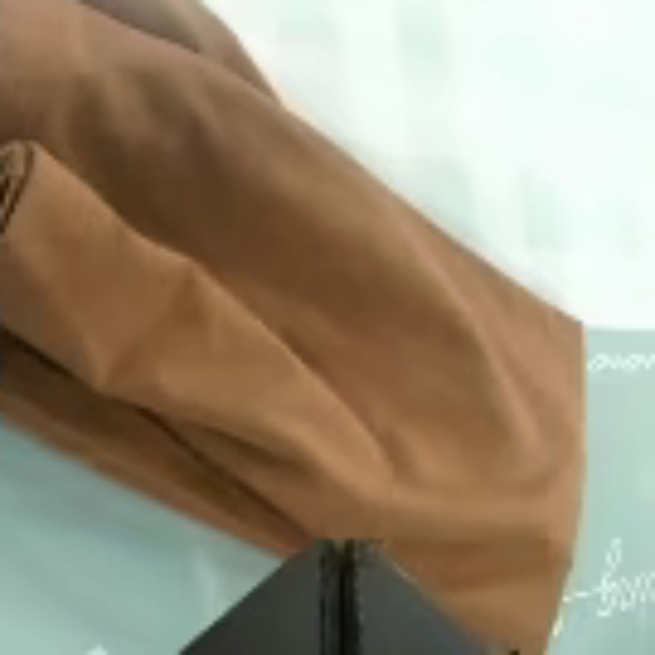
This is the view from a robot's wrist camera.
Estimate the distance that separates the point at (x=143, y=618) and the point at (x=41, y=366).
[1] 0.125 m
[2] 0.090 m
2
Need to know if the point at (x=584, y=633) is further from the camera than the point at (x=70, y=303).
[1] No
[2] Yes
2
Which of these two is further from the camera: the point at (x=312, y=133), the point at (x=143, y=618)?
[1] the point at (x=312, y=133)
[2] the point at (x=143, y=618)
1
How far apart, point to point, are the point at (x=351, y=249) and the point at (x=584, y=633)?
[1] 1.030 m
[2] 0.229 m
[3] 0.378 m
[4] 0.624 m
2
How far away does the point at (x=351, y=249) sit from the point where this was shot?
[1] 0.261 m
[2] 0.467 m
2
